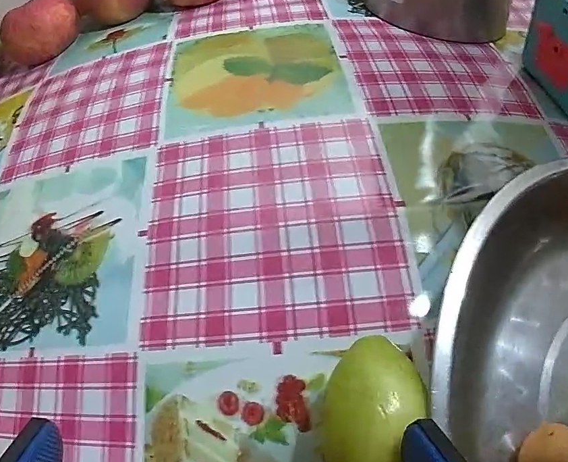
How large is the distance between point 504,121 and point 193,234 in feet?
0.644

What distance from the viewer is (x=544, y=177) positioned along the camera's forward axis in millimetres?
161

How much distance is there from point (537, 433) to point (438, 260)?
0.087m

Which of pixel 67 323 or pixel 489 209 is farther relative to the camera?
pixel 67 323

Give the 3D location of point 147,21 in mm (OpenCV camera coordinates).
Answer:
(-118, -201, 338)

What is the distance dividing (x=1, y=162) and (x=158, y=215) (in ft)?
0.510

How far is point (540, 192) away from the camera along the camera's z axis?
16.2cm

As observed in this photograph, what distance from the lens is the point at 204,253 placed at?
19.2cm

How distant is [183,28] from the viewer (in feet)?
1.022

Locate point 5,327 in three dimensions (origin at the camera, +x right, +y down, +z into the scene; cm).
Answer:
(-14.9, 4.7, 18.1)

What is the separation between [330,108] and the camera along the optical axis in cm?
23.7

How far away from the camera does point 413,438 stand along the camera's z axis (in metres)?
0.100

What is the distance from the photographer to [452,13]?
0.259 meters

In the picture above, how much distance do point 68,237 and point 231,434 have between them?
14.0cm

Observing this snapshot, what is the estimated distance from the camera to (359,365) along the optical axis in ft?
0.426

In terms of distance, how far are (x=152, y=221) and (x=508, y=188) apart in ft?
0.557

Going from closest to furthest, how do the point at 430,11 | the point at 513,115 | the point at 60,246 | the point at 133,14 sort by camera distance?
the point at 60,246 → the point at 513,115 → the point at 430,11 → the point at 133,14

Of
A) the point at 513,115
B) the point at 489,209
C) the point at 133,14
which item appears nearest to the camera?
the point at 489,209

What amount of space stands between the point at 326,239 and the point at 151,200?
0.311ft

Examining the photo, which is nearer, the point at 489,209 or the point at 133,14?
the point at 489,209

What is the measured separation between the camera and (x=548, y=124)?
223 mm

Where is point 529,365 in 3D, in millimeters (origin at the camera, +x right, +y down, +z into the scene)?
(108, 51, 149)

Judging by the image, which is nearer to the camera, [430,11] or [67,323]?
[67,323]
